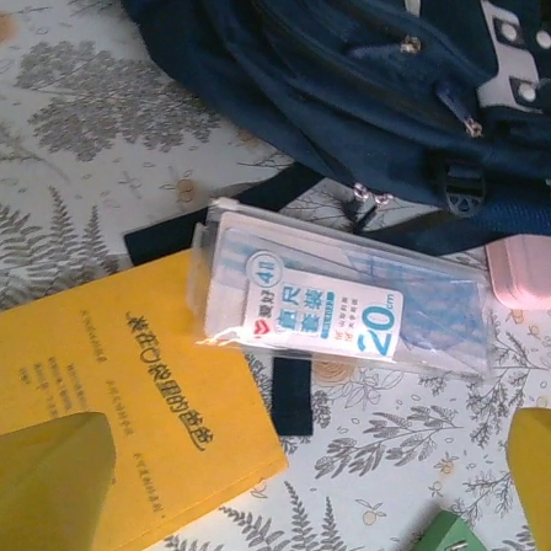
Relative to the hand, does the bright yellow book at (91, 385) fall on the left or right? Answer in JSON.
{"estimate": "left"}
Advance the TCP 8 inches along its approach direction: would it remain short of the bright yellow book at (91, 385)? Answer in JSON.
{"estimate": false}
